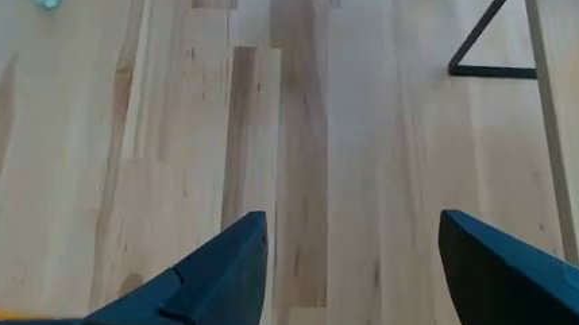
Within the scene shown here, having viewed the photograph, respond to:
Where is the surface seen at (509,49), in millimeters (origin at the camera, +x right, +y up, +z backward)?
(215, 111, -410)

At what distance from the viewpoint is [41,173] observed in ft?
1.221

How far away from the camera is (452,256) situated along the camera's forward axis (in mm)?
96

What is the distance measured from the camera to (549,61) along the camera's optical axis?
0.804 ft

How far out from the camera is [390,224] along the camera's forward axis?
0.363 meters

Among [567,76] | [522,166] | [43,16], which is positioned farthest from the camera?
[43,16]

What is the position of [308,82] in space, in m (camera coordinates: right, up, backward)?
(0.018, 0.073, -0.398)

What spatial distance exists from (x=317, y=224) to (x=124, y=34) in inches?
9.71

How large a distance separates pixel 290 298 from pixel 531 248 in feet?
0.933

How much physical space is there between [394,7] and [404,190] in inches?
7.24

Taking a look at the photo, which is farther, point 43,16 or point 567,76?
point 43,16

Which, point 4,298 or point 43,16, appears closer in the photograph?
point 4,298

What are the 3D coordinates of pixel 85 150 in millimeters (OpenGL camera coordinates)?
(-170, 10, -378)

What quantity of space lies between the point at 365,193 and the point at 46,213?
0.849ft

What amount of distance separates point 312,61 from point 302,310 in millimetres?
219

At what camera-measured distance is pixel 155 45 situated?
40.6cm

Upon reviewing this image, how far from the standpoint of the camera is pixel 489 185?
37.3cm

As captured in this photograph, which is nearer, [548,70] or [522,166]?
[548,70]

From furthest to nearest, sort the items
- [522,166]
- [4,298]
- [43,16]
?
1. [43,16]
2. [522,166]
3. [4,298]

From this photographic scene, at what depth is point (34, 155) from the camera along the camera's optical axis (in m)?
0.376

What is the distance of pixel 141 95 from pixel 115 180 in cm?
7.8

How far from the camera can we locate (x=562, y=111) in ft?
0.776

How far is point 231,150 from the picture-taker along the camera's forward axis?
0.379 meters
